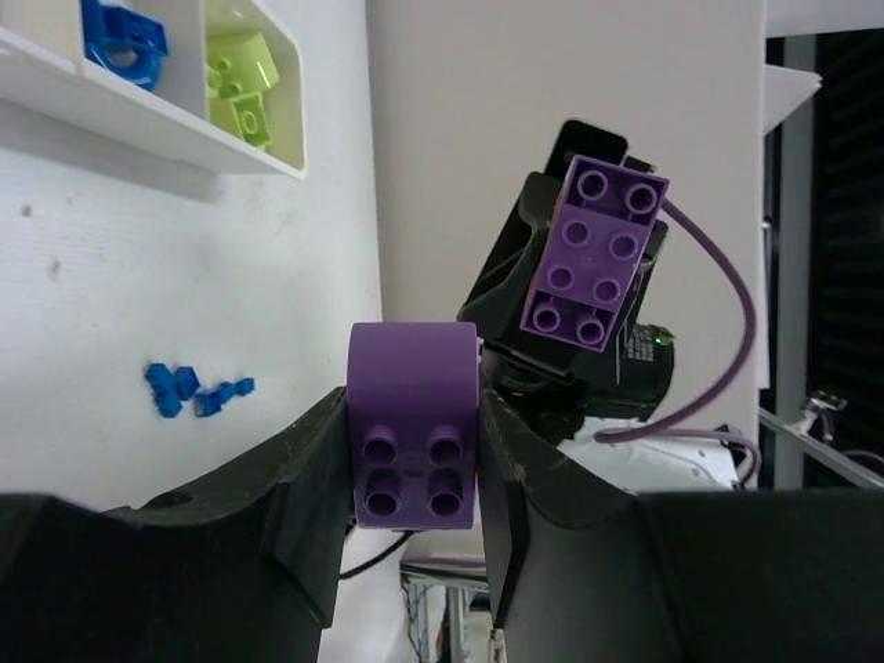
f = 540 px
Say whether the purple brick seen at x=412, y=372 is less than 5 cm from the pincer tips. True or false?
true

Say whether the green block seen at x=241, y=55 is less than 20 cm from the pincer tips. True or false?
false

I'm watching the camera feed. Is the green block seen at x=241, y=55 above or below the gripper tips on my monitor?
above

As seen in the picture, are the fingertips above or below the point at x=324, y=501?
above

